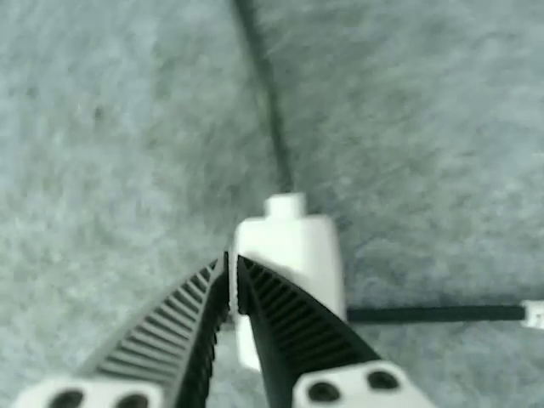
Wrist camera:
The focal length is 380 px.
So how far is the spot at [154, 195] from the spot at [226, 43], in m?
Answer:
0.06 m
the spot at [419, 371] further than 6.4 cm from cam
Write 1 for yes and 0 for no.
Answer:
1
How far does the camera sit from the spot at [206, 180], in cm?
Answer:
13 cm
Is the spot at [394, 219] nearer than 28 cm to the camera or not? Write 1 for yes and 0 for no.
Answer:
1
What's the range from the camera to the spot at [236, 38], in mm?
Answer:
129 mm
